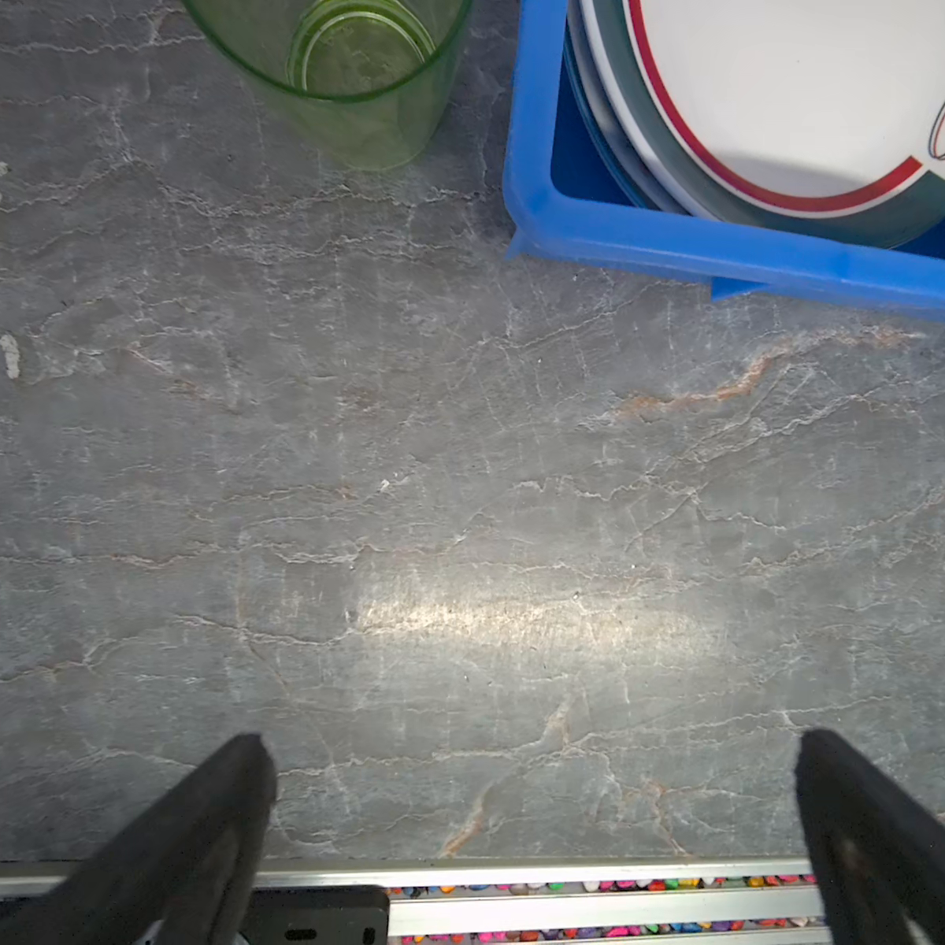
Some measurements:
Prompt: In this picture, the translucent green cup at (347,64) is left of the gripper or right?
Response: left

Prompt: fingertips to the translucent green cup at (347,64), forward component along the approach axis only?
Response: 210 mm

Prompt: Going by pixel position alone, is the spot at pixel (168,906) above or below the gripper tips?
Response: below

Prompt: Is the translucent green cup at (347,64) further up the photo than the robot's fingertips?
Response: yes

